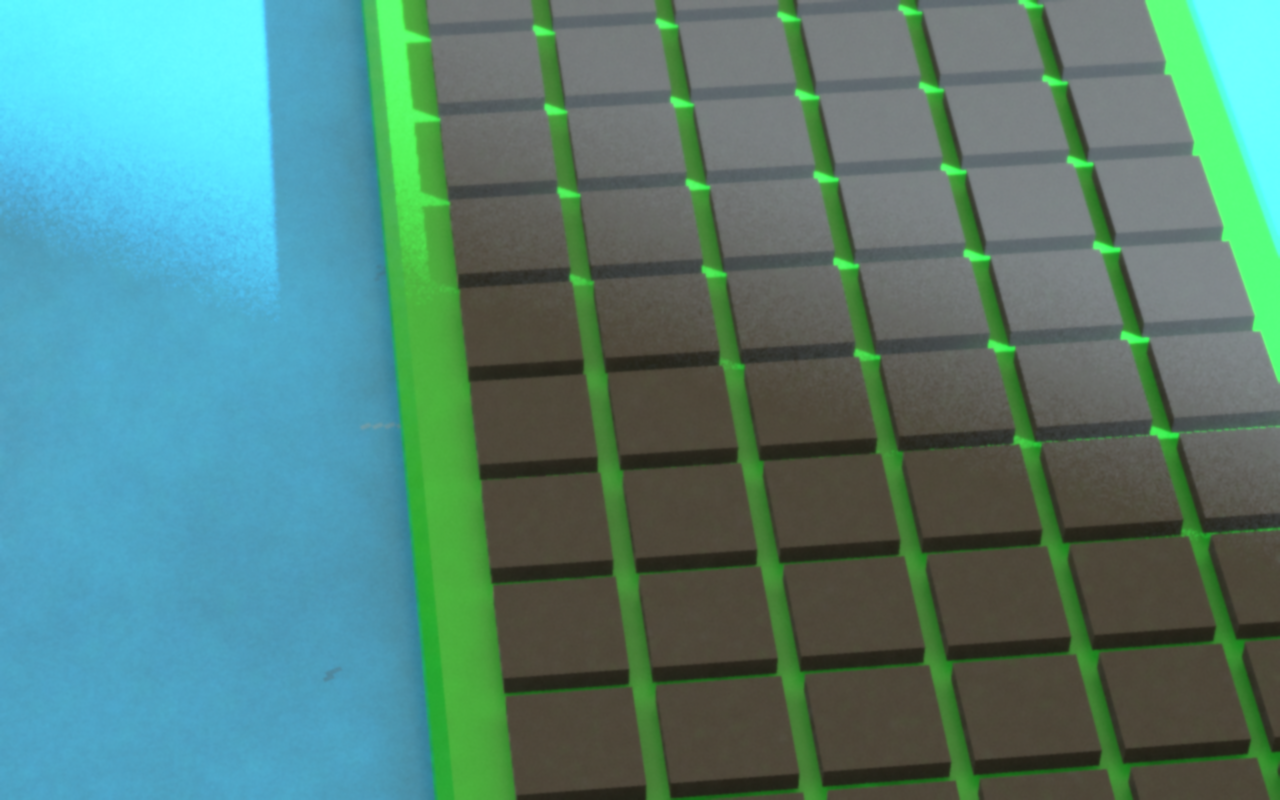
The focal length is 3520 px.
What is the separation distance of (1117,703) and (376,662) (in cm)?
9.8

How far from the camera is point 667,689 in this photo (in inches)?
17.45

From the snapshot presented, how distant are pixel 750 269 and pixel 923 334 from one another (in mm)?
29

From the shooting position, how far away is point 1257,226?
20.20 inches

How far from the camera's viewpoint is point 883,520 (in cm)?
46.5

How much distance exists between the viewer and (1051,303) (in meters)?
0.496

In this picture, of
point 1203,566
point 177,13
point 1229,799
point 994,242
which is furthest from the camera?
point 177,13

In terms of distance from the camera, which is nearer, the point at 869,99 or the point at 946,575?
the point at 946,575

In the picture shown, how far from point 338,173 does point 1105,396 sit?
0.421 feet

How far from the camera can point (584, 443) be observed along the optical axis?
47.4 centimetres

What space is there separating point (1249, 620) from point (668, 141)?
0.393 feet

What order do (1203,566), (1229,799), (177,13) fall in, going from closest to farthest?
1. (1229,799)
2. (1203,566)
3. (177,13)

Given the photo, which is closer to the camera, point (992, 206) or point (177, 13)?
point (992, 206)

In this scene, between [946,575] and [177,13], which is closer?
[946,575]

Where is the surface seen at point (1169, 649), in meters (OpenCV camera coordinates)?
(0.068, 0.032, 0.450)

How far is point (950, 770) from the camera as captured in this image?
0.439m

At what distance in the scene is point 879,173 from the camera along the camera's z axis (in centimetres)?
51.9

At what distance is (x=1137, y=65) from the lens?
53.5 cm

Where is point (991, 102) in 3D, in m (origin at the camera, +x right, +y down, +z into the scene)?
(0.053, -0.045, 0.527)

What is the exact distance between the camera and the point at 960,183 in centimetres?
51.9

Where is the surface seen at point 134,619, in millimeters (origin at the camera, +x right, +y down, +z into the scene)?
(-68, 29, 473)

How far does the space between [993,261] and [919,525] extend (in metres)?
0.053

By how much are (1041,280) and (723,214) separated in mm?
47
